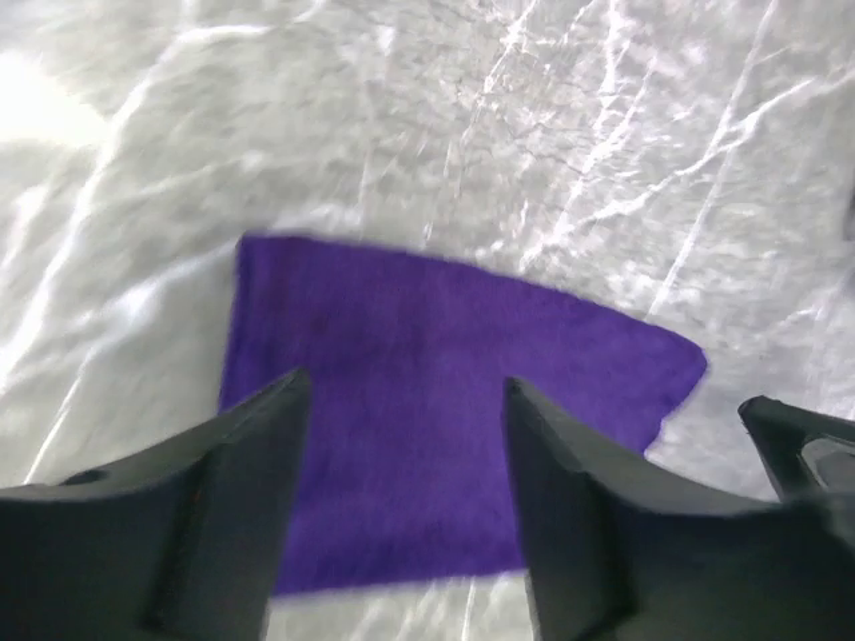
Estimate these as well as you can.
1. How far must you still advance to be level with the purple towel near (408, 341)?
A: 2.6 in
B: 4.8 in
A
2. aligned with the purple towel within 2 in?
A: Yes
B: No
B
